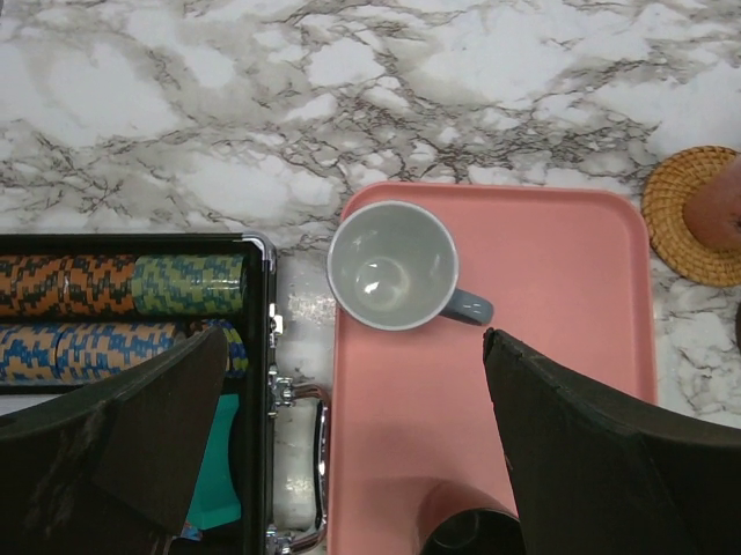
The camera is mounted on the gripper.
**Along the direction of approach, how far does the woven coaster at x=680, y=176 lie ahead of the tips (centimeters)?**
19.6 centimeters in the pointing direction.

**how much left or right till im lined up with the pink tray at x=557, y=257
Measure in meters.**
Approximately 0.140 meters right.

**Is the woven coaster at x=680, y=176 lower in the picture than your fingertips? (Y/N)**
N.

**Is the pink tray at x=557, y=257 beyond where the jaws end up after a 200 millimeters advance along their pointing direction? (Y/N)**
N.

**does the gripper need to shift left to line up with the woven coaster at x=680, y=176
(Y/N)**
N.

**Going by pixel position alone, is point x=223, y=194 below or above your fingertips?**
Point x=223, y=194 appears above the fingertips in the 2D image.

